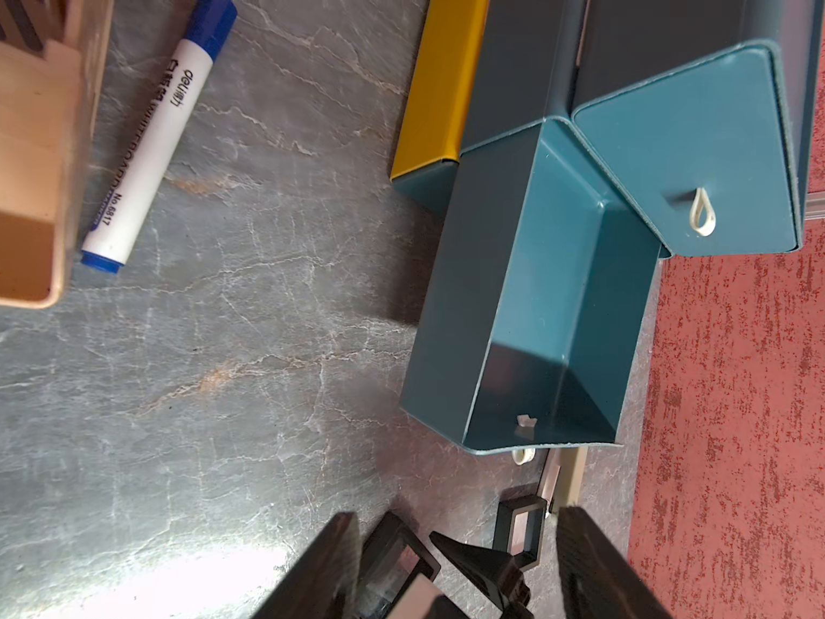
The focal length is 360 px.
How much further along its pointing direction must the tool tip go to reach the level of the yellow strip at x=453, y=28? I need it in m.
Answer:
Approx. 0.247 meters.
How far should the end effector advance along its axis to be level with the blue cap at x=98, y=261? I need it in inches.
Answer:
Approx. 3.7 inches.
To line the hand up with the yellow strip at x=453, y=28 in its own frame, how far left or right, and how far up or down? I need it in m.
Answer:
0.003 meters left / 0.144 meters up.
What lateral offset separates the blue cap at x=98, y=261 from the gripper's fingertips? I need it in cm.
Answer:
16.2 centimeters left.
